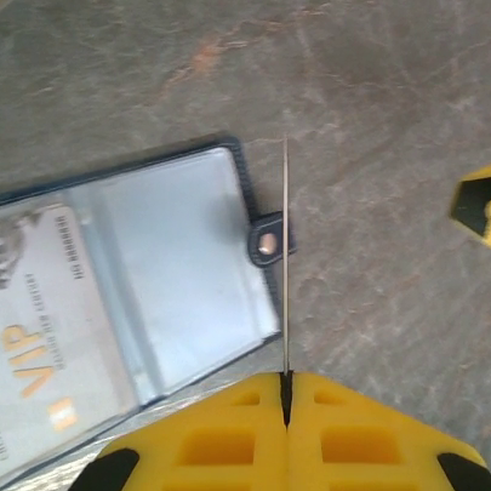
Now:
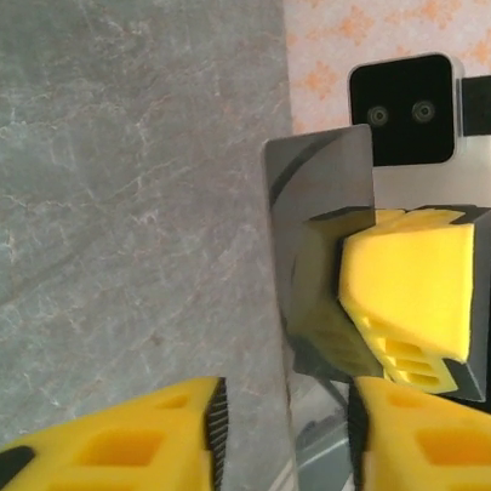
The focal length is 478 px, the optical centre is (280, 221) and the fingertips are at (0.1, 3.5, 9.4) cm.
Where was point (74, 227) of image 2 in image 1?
[392, 111]
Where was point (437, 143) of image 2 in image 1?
out of view
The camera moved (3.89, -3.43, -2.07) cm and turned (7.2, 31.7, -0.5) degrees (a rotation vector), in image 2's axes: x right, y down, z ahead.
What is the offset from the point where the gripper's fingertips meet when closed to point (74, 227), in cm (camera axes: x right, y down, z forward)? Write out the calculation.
Match in image 1: (392, 111)
Lens distortion: small
Without the rotation = (392, 111) rotated by (-7.2, -31.7, 0.5) degrees = (121, 172)
Shift in y = 172 − 227 = -55 px
Pixels from centre = 172 − 221 = -49 px
Depth = (focal length × move down − pixels from centre × move ahead) ÷ shift = (478 × (-3.43) − (-49) × (-2.07)) ÷ (-55) = (-1639.54 − 101.43) ÷ (-55) = -1740.97 ÷ (-55) = 31.7 cm
Right of the camera = (x − centre x) × depth ÷ focal length = (74 − 280) × 31.7 ÷ 478 = -13.7 cm
Down from the camera = (y − centre y) × depth ÷ focal length = (227 − 221) × 31.7 ÷ 478 = 0.4 cm
From the fingertips = (right, down, depth) − fingertips = (-13.7, 0.4, 31.7) − (0.1, 3.5, 9.4) = (-13.8, -3.1, 22.3) cm
Between the fingers? no
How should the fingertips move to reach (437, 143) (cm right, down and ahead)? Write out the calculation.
Match in image 1: out of view, so can't triangulate
Depth by eye ≈ 18.0 cm
Right of the camera = (x − centre x) × depth ÷ focal length = (437 − 280) × 18.0 ÷ 478 = 5.9 cm
Down from the camera = (y − centre y) × depth ÷ focal length = (143 − 221) × 18.0 ÷ 478 = -2.9 cm
From the fingertips = (right, down, depth) − fingertips = (5.9, -2.9, 18.0) − (0.1, 3.5, 9.4) = (5.8, -6.4, 8.6) cm
Between the fingers? no
